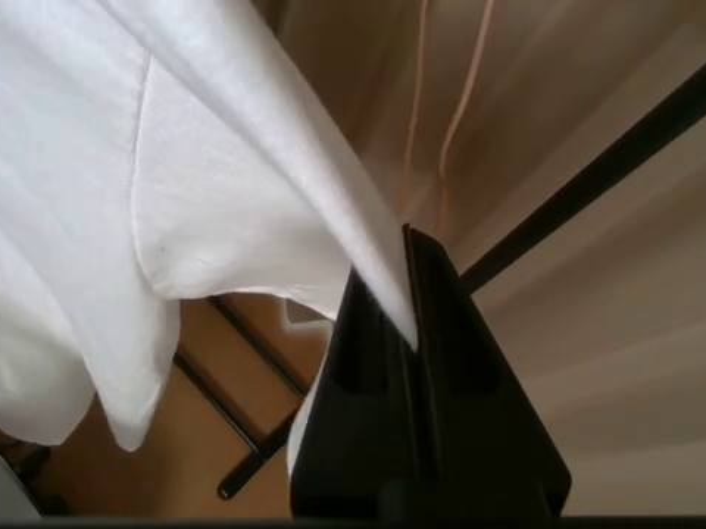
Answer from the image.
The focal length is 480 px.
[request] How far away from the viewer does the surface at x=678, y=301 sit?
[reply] 547 mm
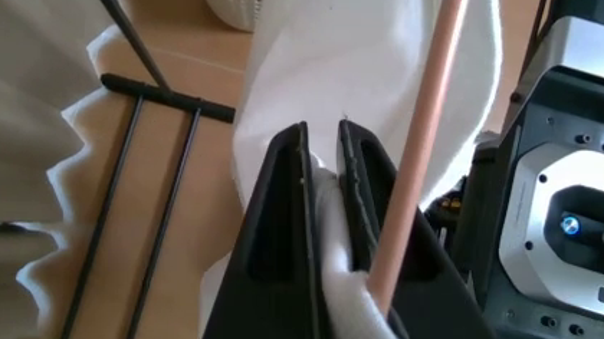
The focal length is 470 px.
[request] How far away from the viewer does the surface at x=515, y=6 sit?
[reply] 1423 mm
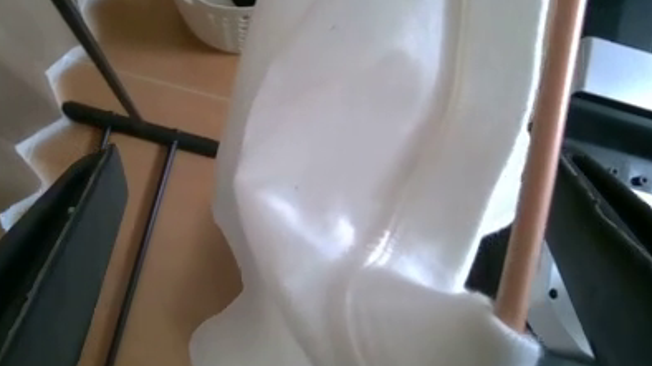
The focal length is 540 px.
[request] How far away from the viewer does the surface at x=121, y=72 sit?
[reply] 1364 mm
